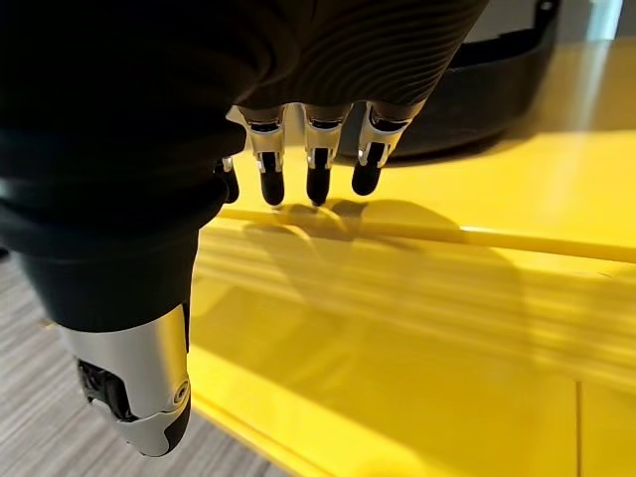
closest between pixel (388,301) and pixel (487,336):
Pixel (487,336).
3D distance between pixel (562,294) and pixel (388,301):
58 millimeters.
pixel (487,336) distance from pixel (405,89):
88 millimeters.
est. distance pixel (631,331) to pixel (97,167):
134 millimeters.
closer one (pixel (405,89), pixel (335,305)):
Pixel (405,89).
pixel (562,294) distance from viewpoint:
96 millimeters.
pixel (97,167) distance to camera:
44 millimeters.
